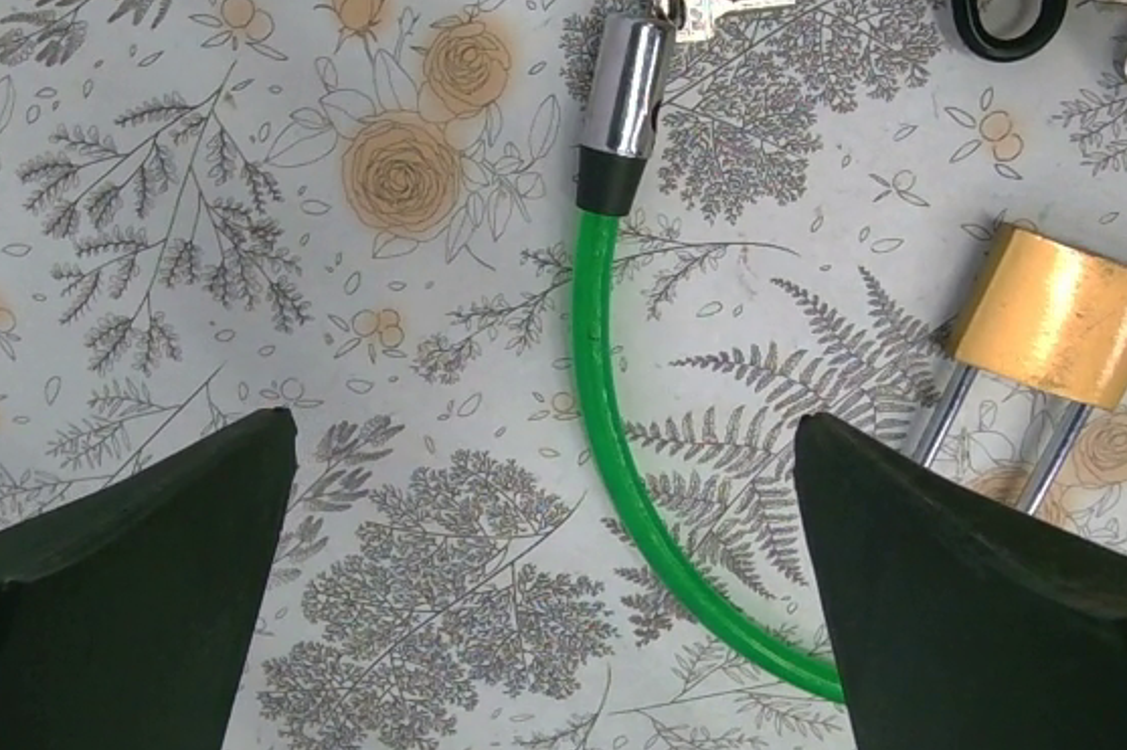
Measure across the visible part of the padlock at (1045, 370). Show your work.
Physical size ≈ 5.7 cm
Endpoints: (953, 326), (1115, 404)
Size in the image = √((1115 − 953)² + (404 − 326)²) = 180 px
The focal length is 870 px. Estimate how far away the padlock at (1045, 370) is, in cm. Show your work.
Distance = focal length × physical size ÷ size in the image = 870 × 5.7 ÷ 180 = 27.6 cm
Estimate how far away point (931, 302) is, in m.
0.28
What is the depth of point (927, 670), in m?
0.10
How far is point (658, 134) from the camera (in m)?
0.27
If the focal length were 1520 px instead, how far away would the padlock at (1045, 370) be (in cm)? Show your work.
Distance = focal length × physical size ÷ size in the image = 1520 × 5.7 ÷ 180 = 48.1 cm
